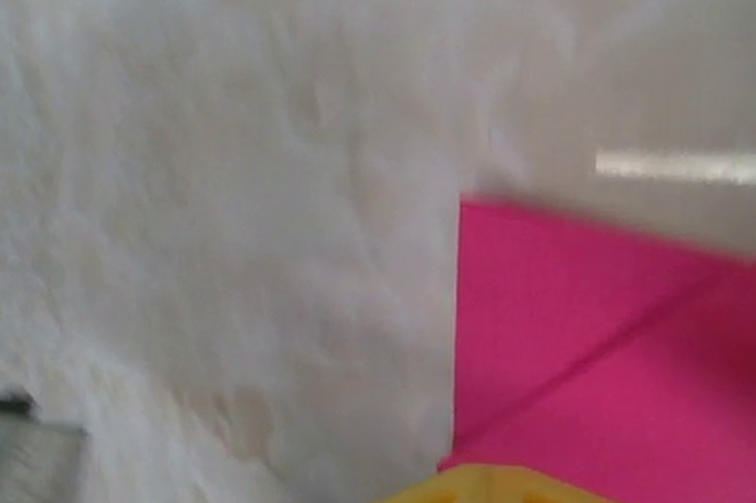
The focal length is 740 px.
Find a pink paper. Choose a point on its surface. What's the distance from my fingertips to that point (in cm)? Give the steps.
Where the fingertips would meet: pixel (496, 502), depth ≈ 9.3 cm
Pink paper: pixel (685, 421), depth ≈ 11.6 cm
Forward = object depth - fingertip depth = 11.6 - 9.3 = 2.3 cm
Right of the fingertips ≈ 3.0 cm
Down from the fingertips ≈ -0.4 cm
Straight-line distance = sqrt(forward^2 + right^2 + down^2) = sqrt(2.3^2 + 3.0^2 + (-0.4)^2) = 3.8 cm
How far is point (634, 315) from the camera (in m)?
0.122
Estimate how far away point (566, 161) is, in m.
0.128
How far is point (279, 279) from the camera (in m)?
0.201
